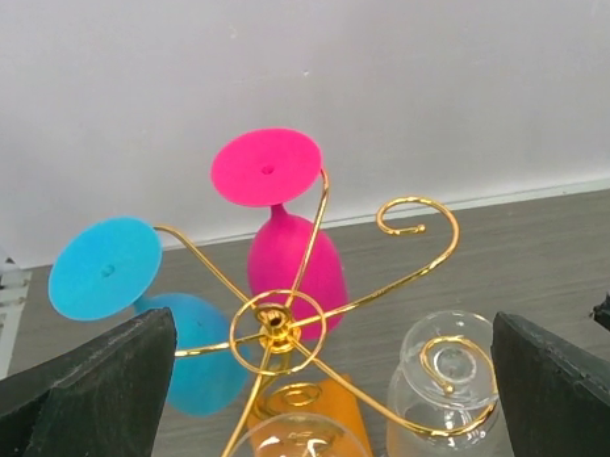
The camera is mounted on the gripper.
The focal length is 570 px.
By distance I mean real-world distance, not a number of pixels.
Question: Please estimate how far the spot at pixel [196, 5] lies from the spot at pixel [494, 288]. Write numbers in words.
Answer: eighteen inches

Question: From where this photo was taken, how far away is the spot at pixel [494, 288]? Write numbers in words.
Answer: twenty-seven inches

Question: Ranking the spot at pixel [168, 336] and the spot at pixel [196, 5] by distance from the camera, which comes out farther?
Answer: the spot at pixel [196, 5]

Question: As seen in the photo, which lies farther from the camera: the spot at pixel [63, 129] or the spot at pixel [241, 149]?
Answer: the spot at pixel [63, 129]

